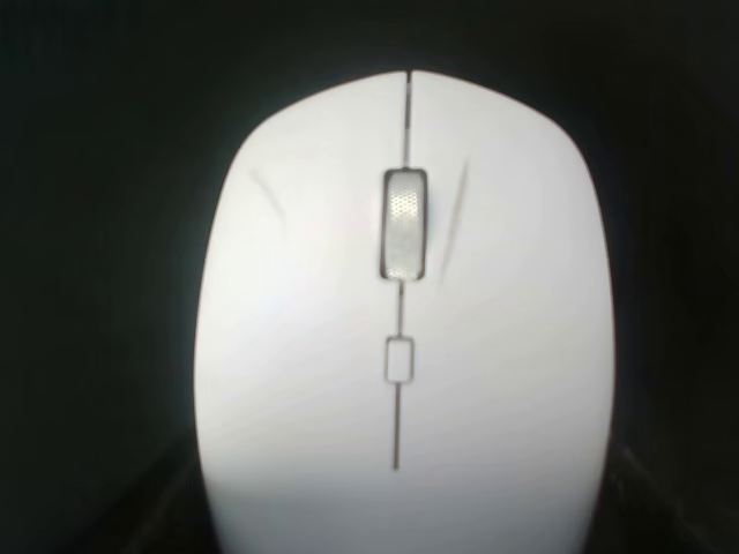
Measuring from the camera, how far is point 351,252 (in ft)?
0.327

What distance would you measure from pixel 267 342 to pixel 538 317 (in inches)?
1.51

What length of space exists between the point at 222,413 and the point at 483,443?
0.037 metres

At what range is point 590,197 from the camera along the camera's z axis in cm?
10.3

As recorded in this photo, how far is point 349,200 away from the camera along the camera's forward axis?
10.1 cm

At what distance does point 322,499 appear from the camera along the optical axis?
9.8cm

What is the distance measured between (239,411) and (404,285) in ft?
0.097

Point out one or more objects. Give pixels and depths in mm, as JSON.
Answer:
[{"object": "mouse", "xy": [398, 381], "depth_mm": 97}]

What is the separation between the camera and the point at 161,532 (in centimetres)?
8.7

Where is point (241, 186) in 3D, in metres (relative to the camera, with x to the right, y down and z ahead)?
(-0.020, -0.014, 0.106)

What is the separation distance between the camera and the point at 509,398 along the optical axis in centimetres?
9.6

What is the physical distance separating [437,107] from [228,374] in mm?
49

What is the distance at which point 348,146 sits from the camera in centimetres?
10.3

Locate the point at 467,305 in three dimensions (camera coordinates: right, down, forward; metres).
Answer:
(0.013, 0.003, 0.098)

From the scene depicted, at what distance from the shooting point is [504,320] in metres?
0.098
